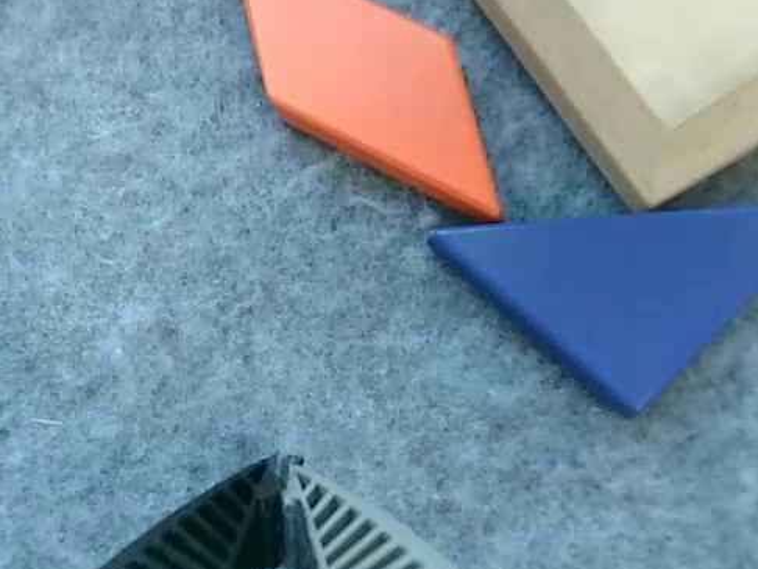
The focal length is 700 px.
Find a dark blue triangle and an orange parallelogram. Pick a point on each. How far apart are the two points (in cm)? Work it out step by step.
Dark blue triangle: at (638, 290), depth ≈ 12.0 cm
Orange parallelogram: at (365, 88), depth ≈ 13.0 cm
Offset in the image plane ≈ 6.0 cm
Depth offset = 13.0 - 12.0 = 1.0 cm
Total distance = √(offset in the image plane² + depth offset²) = √(6.0² + 1.0²) = 6.1 cm
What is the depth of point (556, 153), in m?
0.133
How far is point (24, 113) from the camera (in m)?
0.152
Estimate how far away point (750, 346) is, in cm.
12.4
